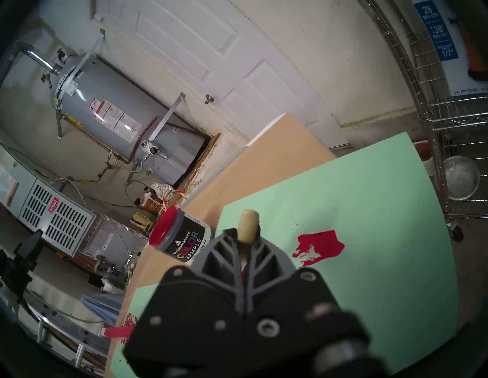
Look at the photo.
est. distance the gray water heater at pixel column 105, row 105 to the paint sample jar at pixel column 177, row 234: 169 centimeters
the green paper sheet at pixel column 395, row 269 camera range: 10 centimeters
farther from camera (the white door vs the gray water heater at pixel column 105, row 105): the gray water heater
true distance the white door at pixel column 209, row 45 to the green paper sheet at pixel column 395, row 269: 130 centimeters
